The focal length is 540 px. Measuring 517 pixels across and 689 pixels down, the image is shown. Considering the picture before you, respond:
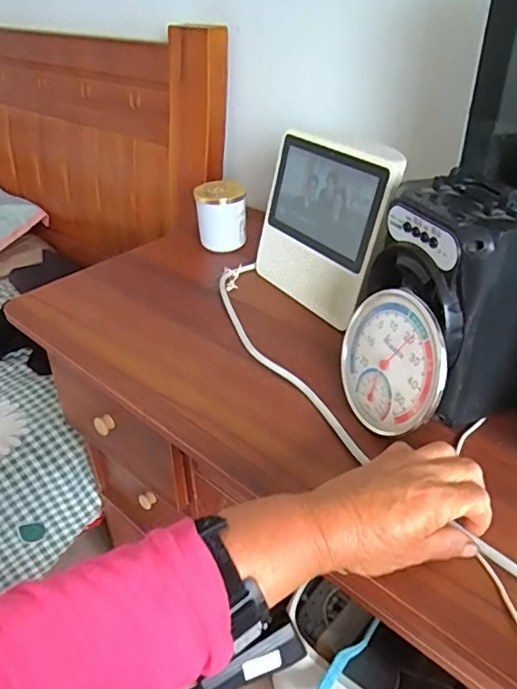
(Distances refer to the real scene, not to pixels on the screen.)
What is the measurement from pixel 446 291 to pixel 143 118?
0.73m

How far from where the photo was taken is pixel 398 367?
455 millimetres

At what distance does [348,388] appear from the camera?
0.51 meters

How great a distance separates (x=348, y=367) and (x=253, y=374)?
10.1cm

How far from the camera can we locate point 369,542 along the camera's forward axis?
349 mm

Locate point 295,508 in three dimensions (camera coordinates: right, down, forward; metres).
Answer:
(0.024, 0.109, 0.363)

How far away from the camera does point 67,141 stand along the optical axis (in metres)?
1.18

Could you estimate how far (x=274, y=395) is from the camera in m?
0.53

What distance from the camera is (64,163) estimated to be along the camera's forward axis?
124.2cm

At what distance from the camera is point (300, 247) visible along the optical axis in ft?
2.17

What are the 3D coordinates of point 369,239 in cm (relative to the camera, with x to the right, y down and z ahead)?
(11.4, -10.8, 56.2)

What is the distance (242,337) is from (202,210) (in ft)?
0.80

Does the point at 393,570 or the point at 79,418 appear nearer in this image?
the point at 393,570

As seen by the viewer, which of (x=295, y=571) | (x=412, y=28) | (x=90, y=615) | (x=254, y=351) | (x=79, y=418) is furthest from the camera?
(x=412, y=28)

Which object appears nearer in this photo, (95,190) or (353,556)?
(353,556)

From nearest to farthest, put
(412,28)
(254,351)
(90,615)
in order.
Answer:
(90,615)
(254,351)
(412,28)

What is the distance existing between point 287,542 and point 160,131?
0.84 meters

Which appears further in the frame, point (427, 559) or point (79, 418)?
point (79, 418)

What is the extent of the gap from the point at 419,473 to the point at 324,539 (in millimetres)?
80

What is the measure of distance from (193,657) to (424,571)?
16.4cm

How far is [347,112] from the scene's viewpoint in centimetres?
107.2

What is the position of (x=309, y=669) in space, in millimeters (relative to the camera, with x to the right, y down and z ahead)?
(73, 469, 785)

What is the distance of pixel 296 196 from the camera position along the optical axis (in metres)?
0.64
